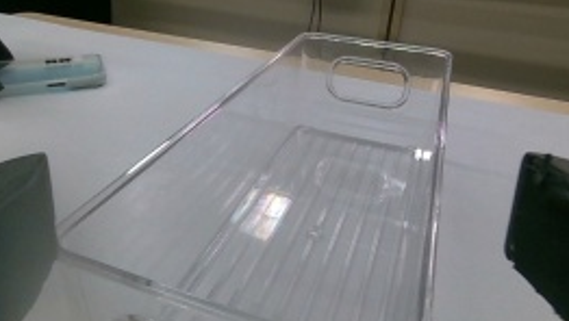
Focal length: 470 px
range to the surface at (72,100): 38 cm.
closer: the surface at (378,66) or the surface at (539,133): The surface at (378,66).
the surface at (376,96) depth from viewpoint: 34 cm.
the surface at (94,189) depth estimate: 27 cm.
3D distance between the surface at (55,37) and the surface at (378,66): 40 cm.
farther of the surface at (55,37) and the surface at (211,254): The surface at (55,37).
